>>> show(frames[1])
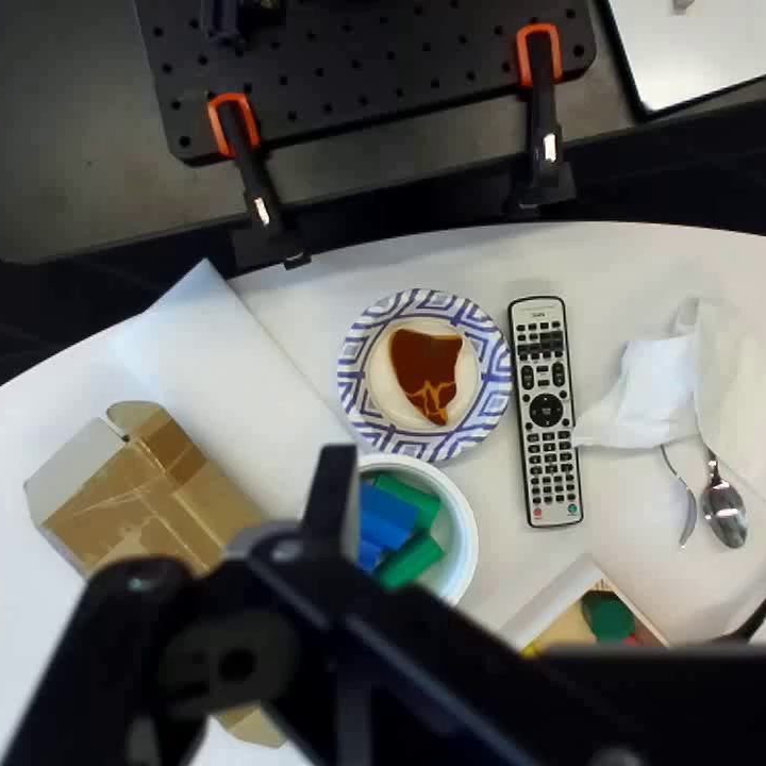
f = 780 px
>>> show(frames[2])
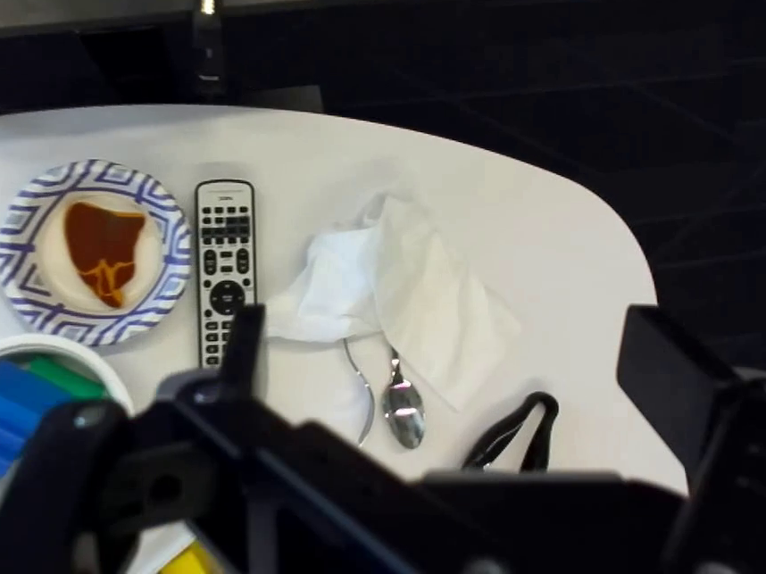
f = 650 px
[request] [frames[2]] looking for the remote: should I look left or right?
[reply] left
